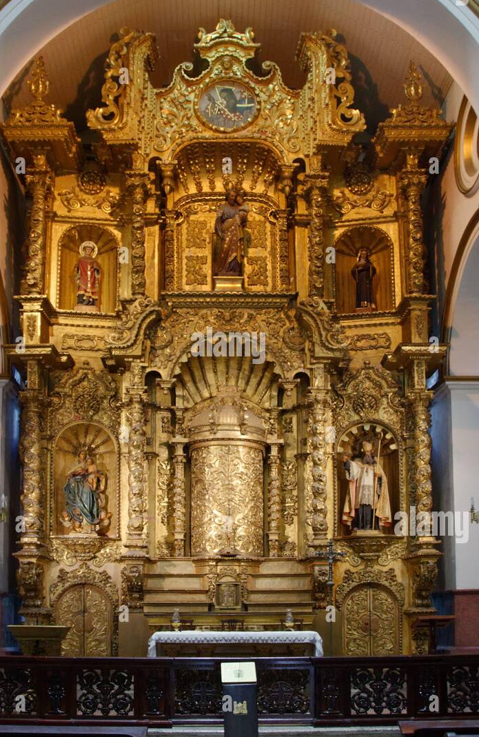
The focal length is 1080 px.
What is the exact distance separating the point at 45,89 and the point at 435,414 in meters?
8.49

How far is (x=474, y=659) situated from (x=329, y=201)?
31.6 ft

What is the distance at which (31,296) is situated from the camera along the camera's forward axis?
17226mm

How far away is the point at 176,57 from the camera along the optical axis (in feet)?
66.2

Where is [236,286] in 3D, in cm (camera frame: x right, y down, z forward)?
(-6, -136, 1793)

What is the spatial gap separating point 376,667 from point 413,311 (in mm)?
7530

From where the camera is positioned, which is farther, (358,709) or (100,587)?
(100,587)

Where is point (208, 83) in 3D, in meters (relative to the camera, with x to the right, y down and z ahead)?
(-0.53, -4.82, 18.30)

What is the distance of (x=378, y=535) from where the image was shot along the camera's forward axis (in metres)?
17.2

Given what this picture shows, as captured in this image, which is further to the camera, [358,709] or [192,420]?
[192,420]

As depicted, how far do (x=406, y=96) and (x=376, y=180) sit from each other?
1537 millimetres

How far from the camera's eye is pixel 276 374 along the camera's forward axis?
17867 mm

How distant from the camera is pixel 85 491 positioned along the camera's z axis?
57.7 feet

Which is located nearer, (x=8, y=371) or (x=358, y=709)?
(x=358, y=709)

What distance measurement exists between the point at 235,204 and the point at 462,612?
763cm

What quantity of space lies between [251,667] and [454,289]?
29.4 feet

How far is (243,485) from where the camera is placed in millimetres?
17424

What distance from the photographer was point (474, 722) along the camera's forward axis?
758 centimetres

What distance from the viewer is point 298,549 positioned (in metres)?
17.5

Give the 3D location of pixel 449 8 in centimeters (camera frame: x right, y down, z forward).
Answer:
(252, -431, 1297)

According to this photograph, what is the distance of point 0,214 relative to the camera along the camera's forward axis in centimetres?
1761
